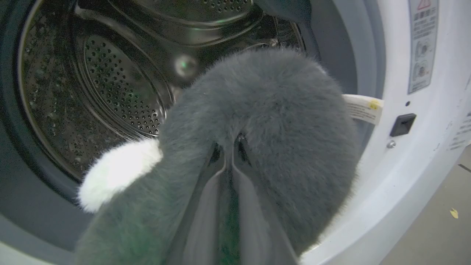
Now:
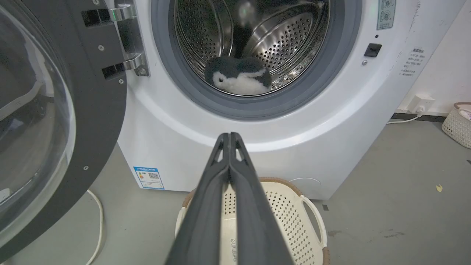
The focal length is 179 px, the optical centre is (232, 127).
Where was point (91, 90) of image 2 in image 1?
out of view
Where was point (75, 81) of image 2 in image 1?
out of view
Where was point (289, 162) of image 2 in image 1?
out of view
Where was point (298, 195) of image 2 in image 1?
out of view
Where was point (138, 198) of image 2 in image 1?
out of view
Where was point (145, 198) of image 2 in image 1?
out of view
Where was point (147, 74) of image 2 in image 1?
out of view
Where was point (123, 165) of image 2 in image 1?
out of view
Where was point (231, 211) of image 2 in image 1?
out of view
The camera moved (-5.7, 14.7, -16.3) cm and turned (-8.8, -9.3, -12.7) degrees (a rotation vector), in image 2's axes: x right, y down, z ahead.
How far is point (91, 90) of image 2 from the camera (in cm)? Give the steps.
Match in image 1: out of view, so can't triangulate
Depth ≈ 25.6 cm
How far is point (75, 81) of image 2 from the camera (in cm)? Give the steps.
Match in image 1: out of view, so can't triangulate
Depth ≈ 23.5 cm
